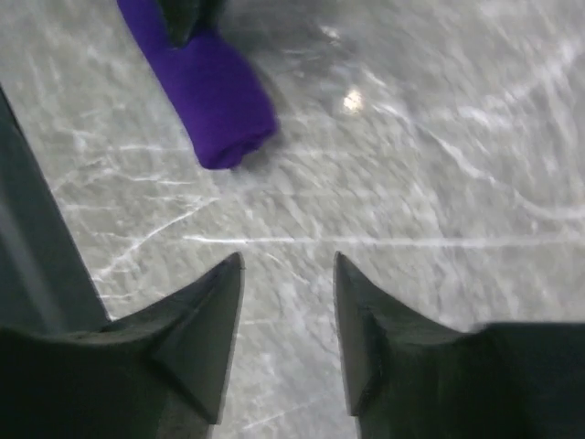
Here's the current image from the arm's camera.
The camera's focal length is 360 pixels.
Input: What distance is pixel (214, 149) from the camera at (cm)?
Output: About 25 centimeters.
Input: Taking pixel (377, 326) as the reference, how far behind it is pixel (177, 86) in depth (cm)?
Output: Around 18 centimeters deeper.
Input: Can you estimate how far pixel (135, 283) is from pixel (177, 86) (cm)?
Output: My estimate is 19 centimeters.
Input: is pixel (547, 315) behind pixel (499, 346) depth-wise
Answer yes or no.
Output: Yes
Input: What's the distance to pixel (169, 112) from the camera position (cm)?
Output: Close to 31 centimeters.
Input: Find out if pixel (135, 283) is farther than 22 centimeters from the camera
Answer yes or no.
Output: Yes
